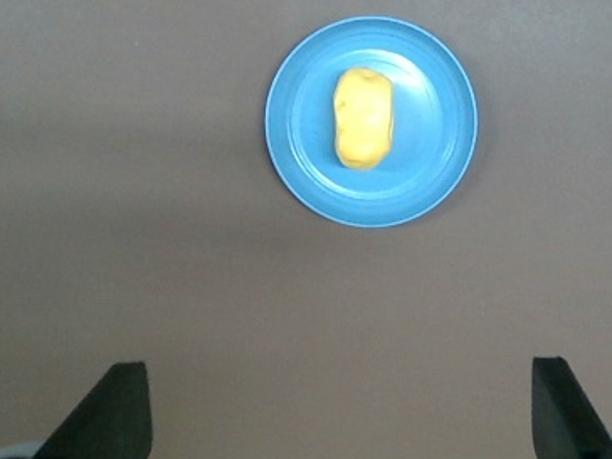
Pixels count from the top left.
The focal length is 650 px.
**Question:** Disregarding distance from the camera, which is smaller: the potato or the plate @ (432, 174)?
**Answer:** The potato.

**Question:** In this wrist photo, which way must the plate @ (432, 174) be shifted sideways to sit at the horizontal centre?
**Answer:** Left.

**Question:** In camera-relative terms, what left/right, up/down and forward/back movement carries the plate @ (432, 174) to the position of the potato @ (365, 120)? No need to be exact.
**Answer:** 62 millimetres to the left, then 50 millimetres up, then 49 millimetres back.

